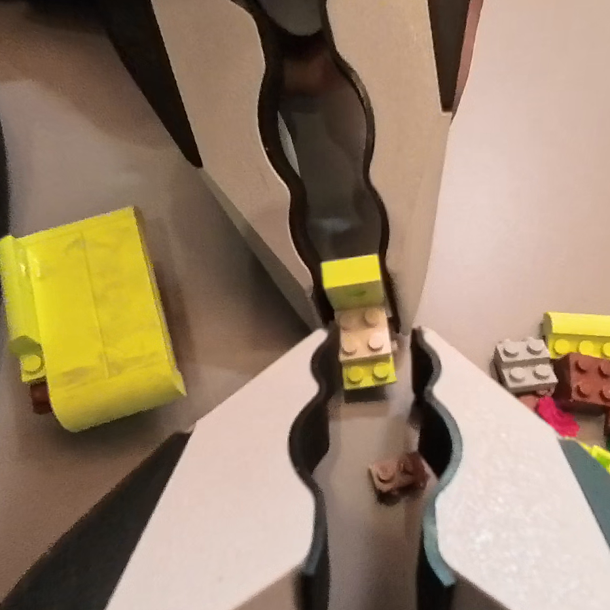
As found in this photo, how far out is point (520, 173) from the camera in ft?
0.68

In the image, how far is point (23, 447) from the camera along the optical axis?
0.17 m

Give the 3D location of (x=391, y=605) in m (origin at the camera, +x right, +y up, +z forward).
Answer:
(0.025, -0.084, 0.133)

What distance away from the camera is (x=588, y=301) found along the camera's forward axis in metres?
0.18

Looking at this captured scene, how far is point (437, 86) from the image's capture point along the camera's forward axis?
0.465ft

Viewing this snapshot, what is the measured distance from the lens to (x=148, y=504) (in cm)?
8.0

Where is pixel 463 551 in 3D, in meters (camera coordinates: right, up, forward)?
(0.022, -0.034, 0.066)

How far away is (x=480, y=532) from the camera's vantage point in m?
0.07

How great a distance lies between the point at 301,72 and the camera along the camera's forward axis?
0.20m

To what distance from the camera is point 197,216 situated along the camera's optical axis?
0.677 ft

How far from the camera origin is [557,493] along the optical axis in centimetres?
7.4

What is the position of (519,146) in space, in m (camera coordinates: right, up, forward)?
(0.089, 0.062, 0.213)
